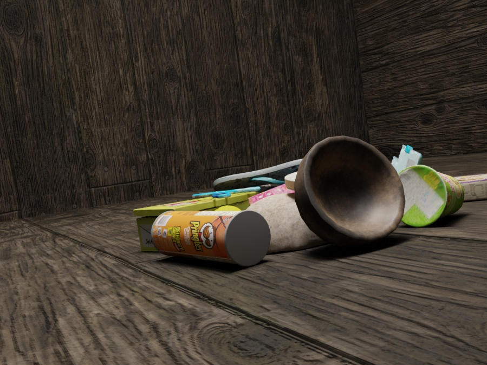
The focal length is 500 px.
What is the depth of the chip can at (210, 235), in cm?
73.9
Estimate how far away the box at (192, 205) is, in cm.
95.8
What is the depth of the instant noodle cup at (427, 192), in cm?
82.3
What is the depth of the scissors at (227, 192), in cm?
96.1
